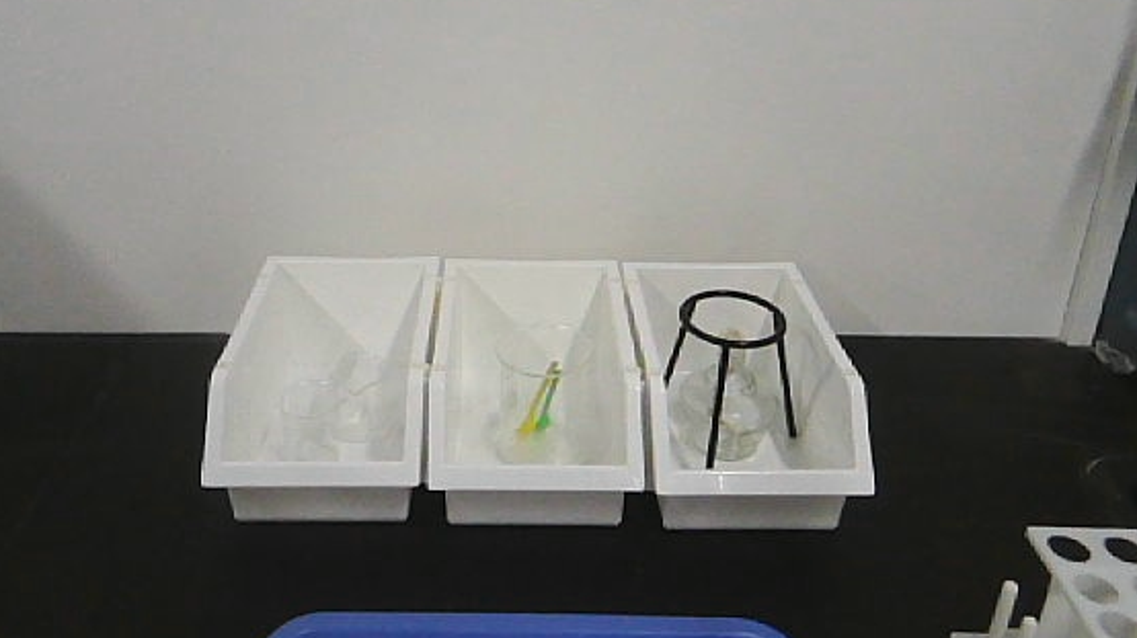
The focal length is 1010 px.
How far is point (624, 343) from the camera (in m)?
0.79
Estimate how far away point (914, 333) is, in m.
1.00
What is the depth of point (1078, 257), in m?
0.95
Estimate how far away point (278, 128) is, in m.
0.91
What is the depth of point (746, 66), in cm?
88.2
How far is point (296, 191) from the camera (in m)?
0.94
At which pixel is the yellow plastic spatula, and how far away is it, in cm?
(528, 425), 82.8 cm
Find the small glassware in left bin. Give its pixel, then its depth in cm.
(323, 419), 84.2 cm
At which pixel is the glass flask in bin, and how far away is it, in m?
(746, 407), 0.856 m
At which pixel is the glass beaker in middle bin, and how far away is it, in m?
(540, 415), 0.818 m
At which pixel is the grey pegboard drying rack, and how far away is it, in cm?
(1129, 327), 92.7 cm
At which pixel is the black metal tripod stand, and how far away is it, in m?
(686, 329), 0.899 m
